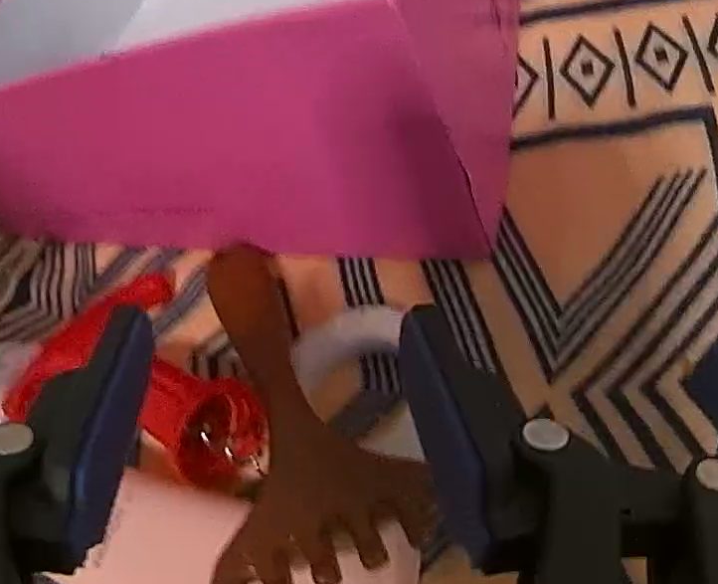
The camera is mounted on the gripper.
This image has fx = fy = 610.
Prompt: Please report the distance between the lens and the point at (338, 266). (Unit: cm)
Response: 21.9cm

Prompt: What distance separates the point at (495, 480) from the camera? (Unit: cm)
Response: 8.1cm

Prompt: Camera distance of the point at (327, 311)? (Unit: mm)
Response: 211mm

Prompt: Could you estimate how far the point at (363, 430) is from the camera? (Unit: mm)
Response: 182mm

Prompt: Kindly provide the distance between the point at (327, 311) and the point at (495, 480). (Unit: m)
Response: 0.134m

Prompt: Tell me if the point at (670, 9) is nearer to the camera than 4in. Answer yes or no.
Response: no

